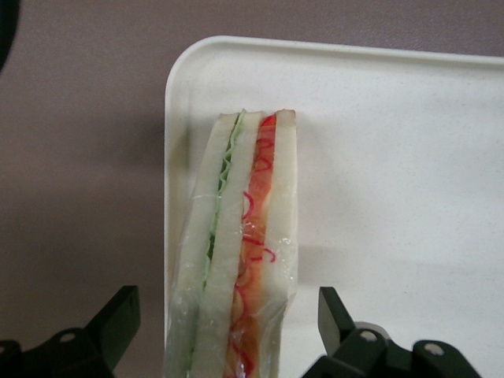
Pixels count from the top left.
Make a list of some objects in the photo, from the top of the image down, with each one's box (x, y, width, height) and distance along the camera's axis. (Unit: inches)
1. white plastic tray: [165, 37, 339, 341], 7.0 in
2. wrapped sandwich: [165, 110, 133, 268], 4.6 in

